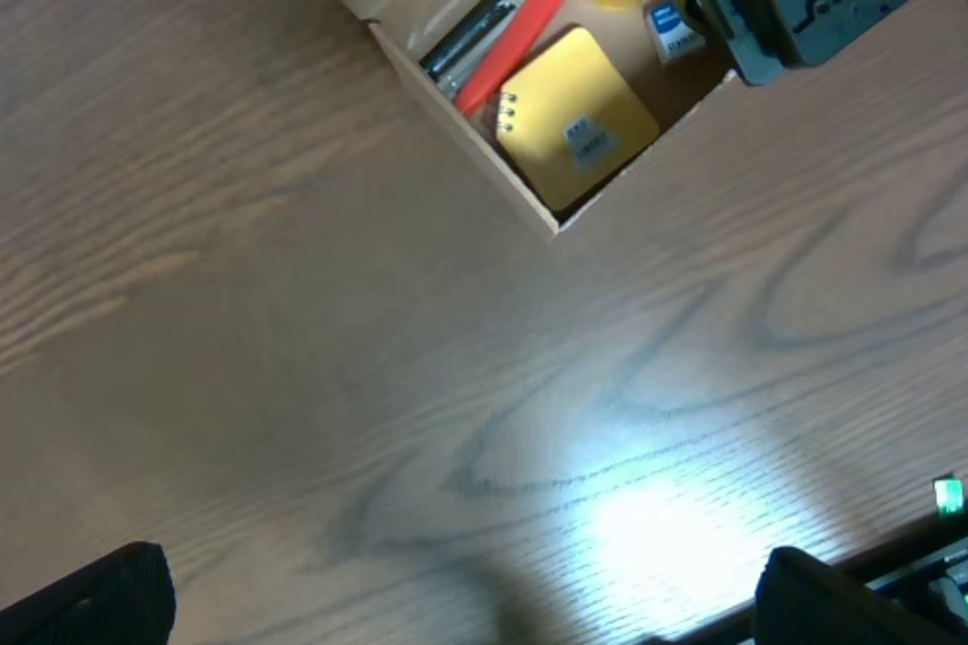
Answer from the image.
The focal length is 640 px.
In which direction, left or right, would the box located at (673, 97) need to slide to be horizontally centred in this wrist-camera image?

left

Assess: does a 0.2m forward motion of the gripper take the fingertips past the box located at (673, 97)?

no

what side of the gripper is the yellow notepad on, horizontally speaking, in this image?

right

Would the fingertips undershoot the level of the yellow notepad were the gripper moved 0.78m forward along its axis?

no

